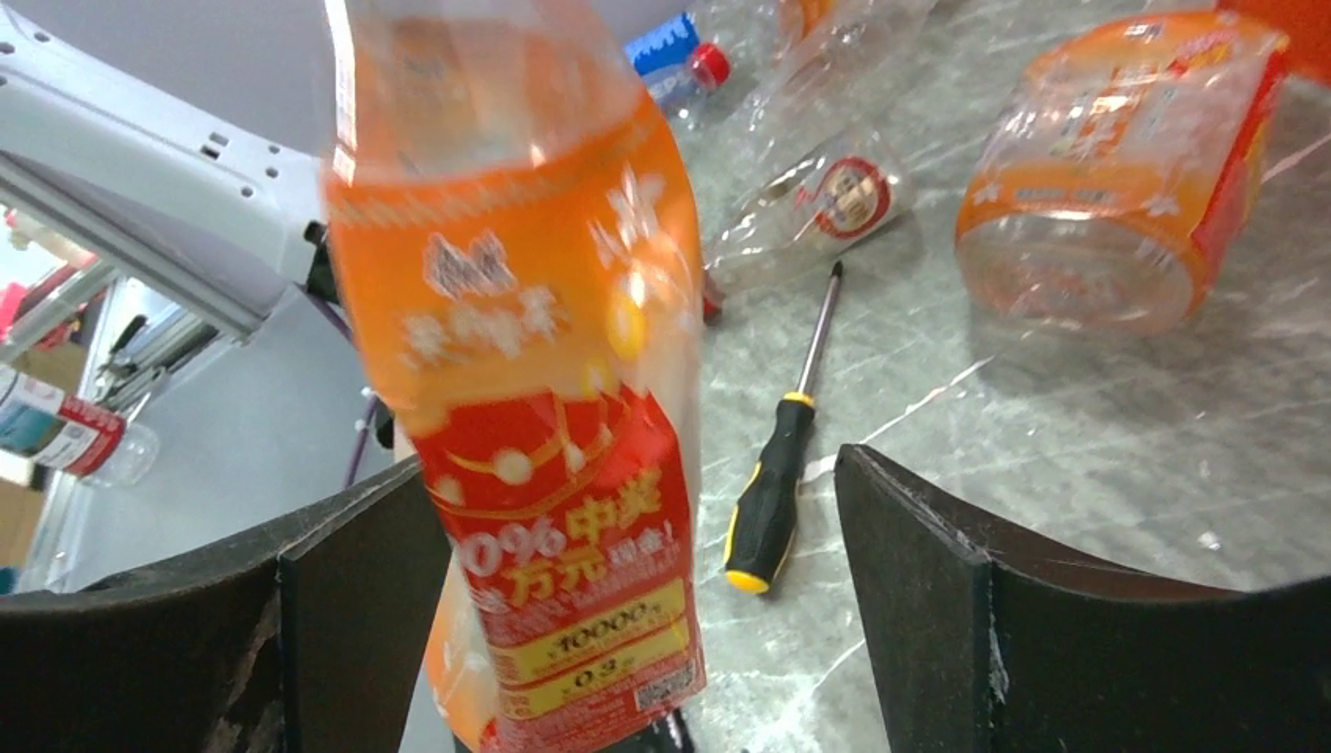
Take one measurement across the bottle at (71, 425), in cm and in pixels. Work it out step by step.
True size ≈ 6.6 cm
Opposite edges: (53, 468), (83, 400)
Apparent size = √((83 − 53)² + (468 − 400)²) = 74 px
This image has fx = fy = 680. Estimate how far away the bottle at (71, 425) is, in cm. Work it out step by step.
Distance from the camera = focal length × true size / apparent size = 680 × 6.6 / 74 = 60.6 cm
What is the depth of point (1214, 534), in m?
0.258
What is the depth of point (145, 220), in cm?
61.7
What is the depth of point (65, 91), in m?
0.342
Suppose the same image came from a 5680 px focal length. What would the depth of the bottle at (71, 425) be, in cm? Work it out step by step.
Distance from the camera = focal length × true size / apparent size = 5680 × 6.6 / 74 = 506.6 cm
